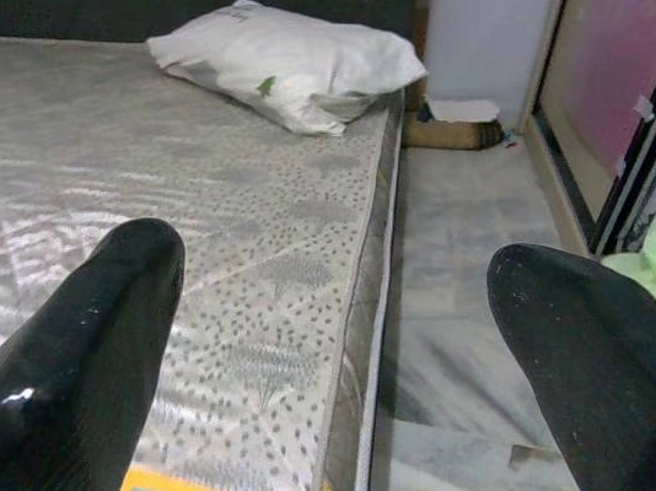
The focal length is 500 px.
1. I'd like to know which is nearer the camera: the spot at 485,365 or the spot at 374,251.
the spot at 374,251
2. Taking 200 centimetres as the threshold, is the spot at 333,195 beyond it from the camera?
no
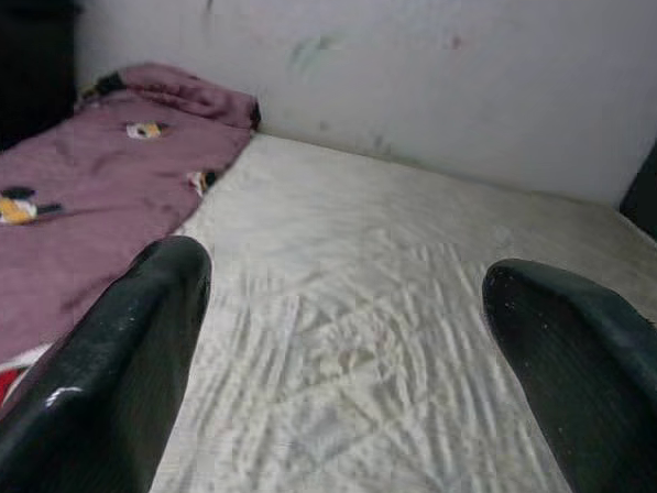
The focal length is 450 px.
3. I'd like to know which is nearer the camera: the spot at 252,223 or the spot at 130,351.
the spot at 130,351
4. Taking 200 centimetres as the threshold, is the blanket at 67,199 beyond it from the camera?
no
